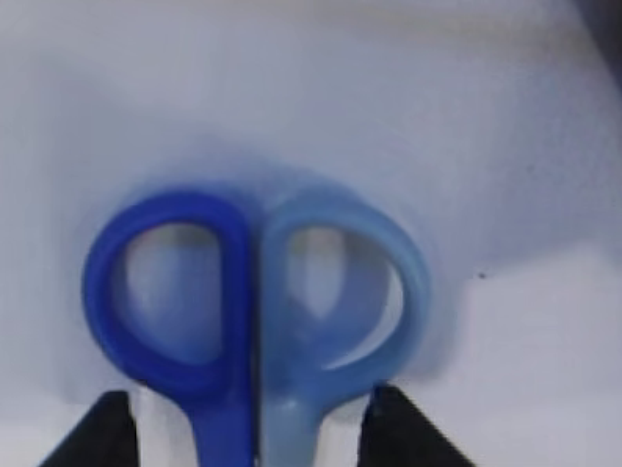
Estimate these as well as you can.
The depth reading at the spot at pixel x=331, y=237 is 12.1 cm.
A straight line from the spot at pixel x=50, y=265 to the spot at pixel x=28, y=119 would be 2.4 cm long.
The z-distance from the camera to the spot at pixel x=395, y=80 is 11.2 cm.
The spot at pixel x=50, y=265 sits 12.1 cm from the camera.
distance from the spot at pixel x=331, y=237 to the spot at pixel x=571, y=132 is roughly 3.8 cm
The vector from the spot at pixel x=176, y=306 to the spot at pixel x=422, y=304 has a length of 3.9 cm.
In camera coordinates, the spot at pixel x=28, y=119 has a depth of 11.1 cm.
